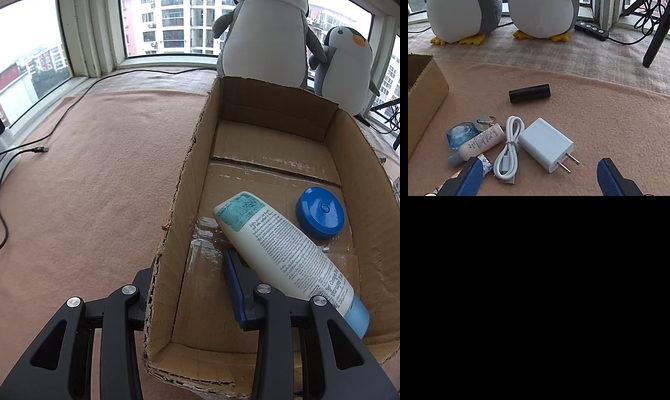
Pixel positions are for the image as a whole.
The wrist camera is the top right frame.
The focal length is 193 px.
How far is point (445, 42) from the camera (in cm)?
37.9
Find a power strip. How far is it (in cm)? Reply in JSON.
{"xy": [591, 28], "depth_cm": 33.3}
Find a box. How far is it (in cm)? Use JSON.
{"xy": [413, 111], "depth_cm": 20.3}
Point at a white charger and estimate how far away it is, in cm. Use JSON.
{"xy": [546, 143], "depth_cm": 18.4}
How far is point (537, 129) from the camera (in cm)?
19.6
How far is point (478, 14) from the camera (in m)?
0.322
